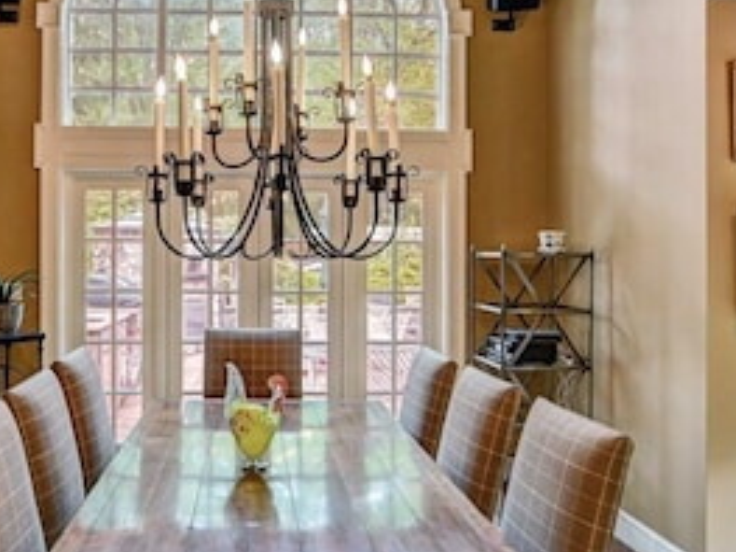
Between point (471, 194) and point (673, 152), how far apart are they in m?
1.45

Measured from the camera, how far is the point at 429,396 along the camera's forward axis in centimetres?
348

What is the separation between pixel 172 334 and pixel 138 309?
247 millimetres

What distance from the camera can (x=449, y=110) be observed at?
5.19 m

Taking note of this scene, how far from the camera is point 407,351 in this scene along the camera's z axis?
5.24 meters

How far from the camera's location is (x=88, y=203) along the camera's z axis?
486 cm

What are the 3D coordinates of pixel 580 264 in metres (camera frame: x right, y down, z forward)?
(1.13, -0.07, 4.94)

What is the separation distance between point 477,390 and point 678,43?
1974 mm

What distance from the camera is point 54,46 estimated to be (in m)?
4.73

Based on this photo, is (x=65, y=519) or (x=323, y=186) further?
(x=323, y=186)

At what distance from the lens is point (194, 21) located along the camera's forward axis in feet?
16.3

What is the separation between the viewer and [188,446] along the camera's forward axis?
115 inches

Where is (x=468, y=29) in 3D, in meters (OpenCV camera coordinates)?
(0.57, -1.46, 5.17)

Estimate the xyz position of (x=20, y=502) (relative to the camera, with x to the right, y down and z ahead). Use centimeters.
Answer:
(-87, 56, 210)

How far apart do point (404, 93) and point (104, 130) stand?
5.85 ft

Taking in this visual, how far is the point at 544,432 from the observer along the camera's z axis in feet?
7.59

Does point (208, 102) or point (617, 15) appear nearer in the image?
point (208, 102)

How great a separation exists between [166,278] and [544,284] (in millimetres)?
2187

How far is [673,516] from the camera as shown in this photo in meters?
4.13

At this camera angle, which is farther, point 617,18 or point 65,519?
point 617,18

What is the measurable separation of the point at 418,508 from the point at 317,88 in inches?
130
